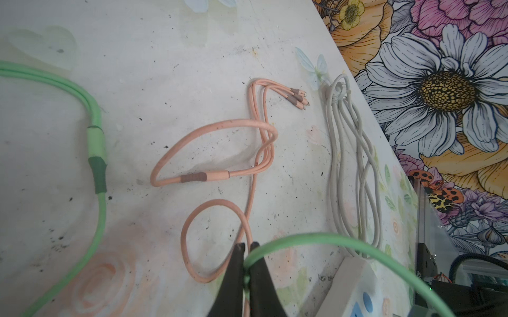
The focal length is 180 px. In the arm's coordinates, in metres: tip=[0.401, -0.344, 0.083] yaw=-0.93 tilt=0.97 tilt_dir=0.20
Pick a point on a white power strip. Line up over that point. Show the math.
White power strip: pixel (353, 298)
Where the gripper would land: (201, 246)
Error right in the picture ~ 0.166 m
Error up in the picture ~ -0.054 m
Picture right, in the arm's axes = (cos(yaw), sin(yaw)) = (cos(-0.93), sin(-0.93)) = (0.598, -0.802)
Picture up, in the arm's axes = (-sin(yaw), cos(yaw)) = (0.802, 0.598)
Move = error right * picture right + error up * picture up = 0.166 * (0.598, -0.802) + (-0.054) * (0.802, 0.598) = (0.056, -0.165) m
New position = tip + move = (0.401, -0.344) + (0.056, -0.165) = (0.457, -0.509) m
Distance to move = sqrt(0.056**2 + (-0.165)**2) = 0.174 m
Lined up before moving (within 0.02 m)? 0.174 >= 0.02, so no
